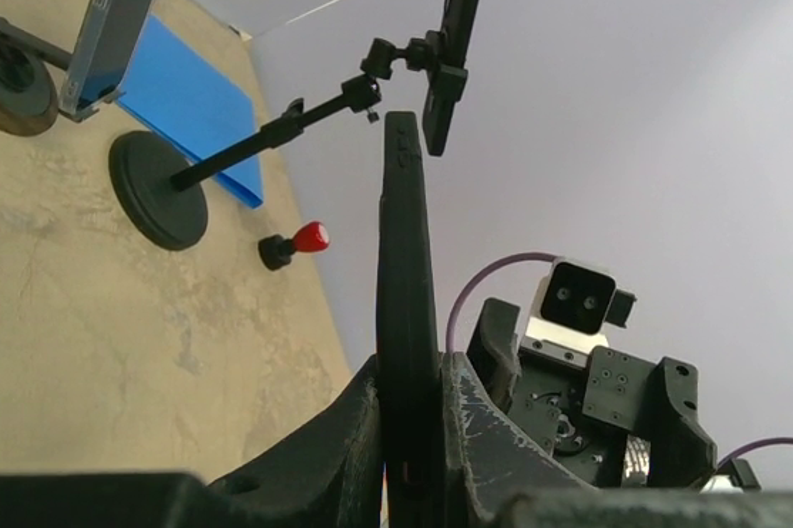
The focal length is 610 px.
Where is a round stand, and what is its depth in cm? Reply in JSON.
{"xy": [167, 211], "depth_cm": 52.8}
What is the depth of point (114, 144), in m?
0.513
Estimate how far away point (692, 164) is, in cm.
82.3
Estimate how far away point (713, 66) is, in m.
0.823
